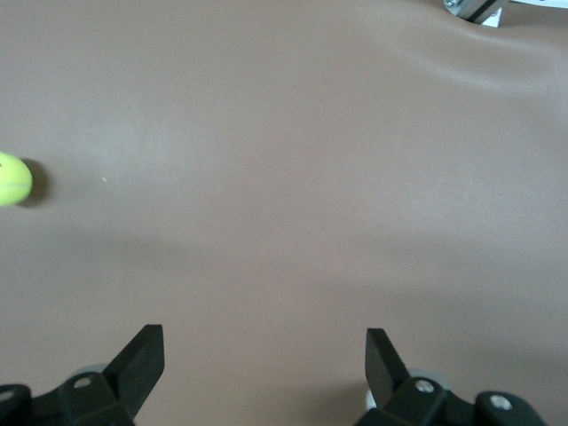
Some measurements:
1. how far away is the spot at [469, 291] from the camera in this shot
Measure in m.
It's roughly 0.490 metres from the lens.
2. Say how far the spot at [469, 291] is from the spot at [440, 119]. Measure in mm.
Estimated: 247 millimetres.
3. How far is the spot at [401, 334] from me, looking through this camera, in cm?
The depth is 49.3 centimetres.
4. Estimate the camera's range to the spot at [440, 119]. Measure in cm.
I'd say 47.3 centimetres.
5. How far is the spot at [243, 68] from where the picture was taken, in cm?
Its depth is about 46.7 centimetres.
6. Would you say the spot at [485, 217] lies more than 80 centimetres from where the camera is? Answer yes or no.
No.
